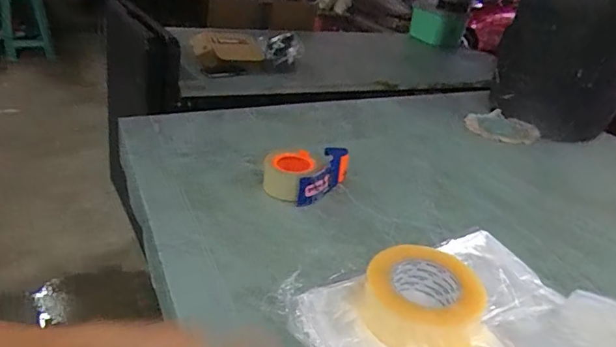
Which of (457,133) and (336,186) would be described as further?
(457,133)

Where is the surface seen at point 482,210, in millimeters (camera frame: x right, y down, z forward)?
(320, 67, 809)

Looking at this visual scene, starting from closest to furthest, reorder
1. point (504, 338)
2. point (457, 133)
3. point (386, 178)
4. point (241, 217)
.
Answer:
point (504, 338), point (241, 217), point (386, 178), point (457, 133)

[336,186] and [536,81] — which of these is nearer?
[336,186]

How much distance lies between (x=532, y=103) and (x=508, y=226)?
2.118ft

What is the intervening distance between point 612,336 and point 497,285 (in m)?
0.156

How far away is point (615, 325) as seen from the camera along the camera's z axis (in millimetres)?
455

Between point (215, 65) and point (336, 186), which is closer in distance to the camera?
point (336, 186)

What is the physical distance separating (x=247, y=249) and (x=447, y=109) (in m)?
0.875

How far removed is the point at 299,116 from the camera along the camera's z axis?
1169 millimetres

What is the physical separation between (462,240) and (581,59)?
2.587 ft

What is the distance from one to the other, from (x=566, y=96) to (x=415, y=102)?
15.58 inches

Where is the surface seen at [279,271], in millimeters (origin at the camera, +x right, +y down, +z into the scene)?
(-39, 136, 615)

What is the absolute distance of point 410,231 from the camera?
2.373ft

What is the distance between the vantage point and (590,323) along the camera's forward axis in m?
0.475

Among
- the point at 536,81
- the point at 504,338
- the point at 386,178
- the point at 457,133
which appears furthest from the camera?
the point at 536,81

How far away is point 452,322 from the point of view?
0.497 metres

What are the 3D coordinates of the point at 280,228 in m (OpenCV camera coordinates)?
(-0.043, 0.087, 0.695)

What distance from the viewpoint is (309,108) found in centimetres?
120.9

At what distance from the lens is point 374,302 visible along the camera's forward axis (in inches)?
20.26

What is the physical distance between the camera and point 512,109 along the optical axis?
1.303 meters

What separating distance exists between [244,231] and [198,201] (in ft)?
0.435

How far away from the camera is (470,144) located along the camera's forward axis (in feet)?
3.566
